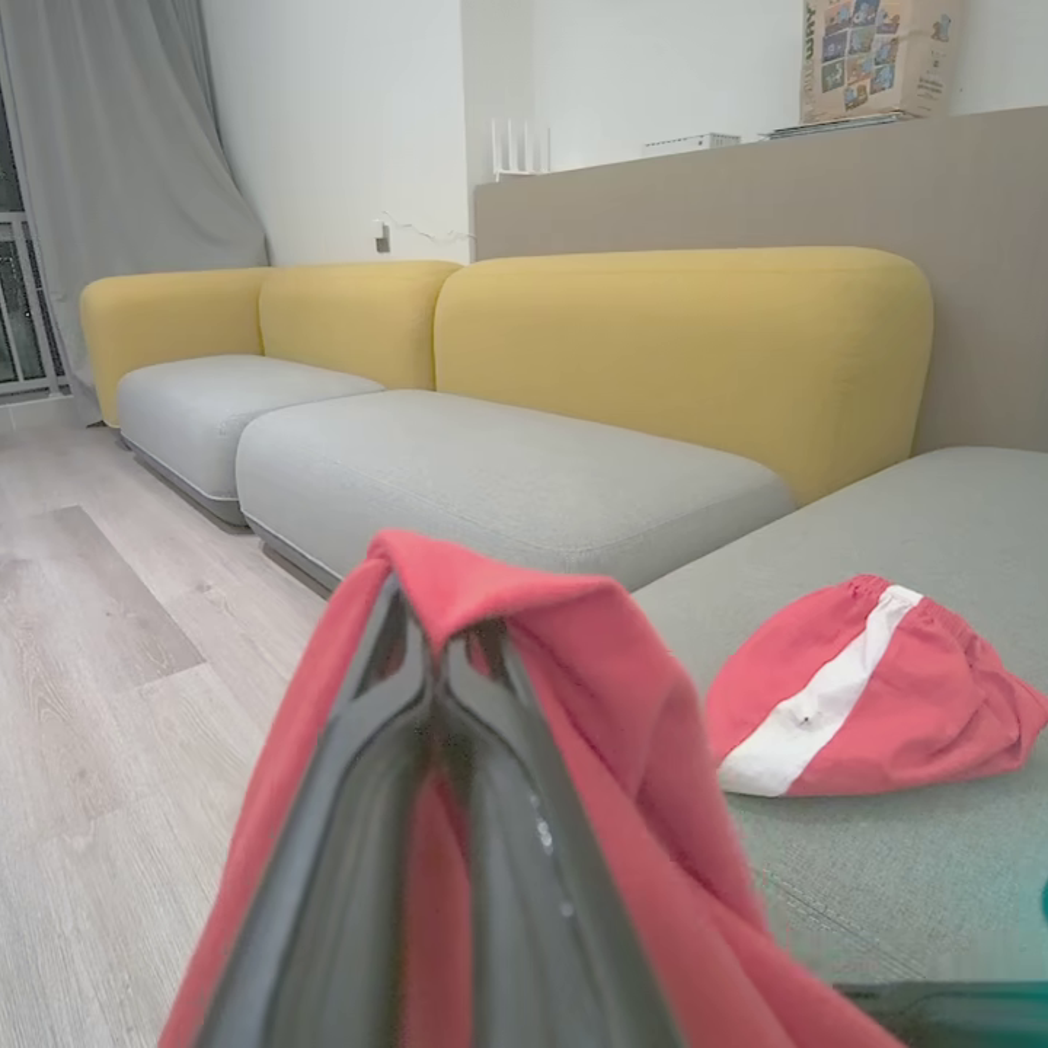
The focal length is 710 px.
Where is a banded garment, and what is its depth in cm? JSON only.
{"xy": [862, 715], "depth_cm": 45.9}
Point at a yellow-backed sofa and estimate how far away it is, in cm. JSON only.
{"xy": [677, 351], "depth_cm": 136.3}
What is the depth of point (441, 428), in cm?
141.5
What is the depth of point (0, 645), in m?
1.408
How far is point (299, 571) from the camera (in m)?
1.686
